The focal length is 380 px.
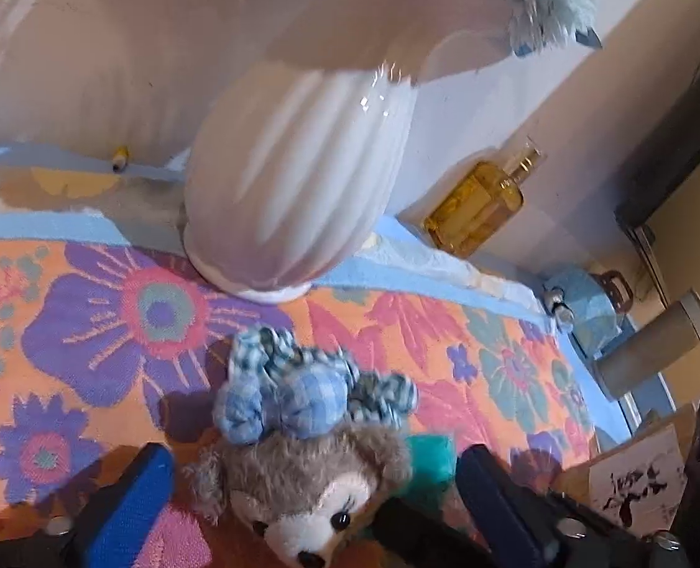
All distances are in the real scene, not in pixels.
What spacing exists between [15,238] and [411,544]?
7.87 inches

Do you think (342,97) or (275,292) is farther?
(275,292)

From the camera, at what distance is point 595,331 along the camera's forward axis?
0.467 metres

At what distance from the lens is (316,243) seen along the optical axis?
15.2cm

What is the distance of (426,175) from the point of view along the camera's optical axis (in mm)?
324

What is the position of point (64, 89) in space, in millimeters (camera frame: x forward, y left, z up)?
(159, 163, 127)

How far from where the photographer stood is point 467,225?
1.142 ft

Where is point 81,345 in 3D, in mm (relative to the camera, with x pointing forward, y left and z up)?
(115, 99, -20)

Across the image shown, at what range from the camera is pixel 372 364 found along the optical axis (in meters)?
0.193

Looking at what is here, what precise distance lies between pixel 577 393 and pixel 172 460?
1.265 ft

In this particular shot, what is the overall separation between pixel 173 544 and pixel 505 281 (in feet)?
1.268

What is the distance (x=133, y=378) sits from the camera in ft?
0.394

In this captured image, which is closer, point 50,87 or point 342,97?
point 342,97

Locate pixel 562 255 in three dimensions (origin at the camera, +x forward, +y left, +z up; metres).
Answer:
(0.510, -0.317, 0.053)

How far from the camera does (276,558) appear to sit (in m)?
0.106

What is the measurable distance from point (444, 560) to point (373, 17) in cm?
17.6

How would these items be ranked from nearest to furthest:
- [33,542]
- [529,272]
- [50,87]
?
[33,542], [50,87], [529,272]

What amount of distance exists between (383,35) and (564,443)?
0.315 meters

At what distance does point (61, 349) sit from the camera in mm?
109

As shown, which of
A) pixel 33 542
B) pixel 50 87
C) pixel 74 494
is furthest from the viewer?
pixel 50 87

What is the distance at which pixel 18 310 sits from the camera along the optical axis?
0.106m

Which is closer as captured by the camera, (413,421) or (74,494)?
(74,494)

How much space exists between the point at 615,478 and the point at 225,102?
11.45 inches
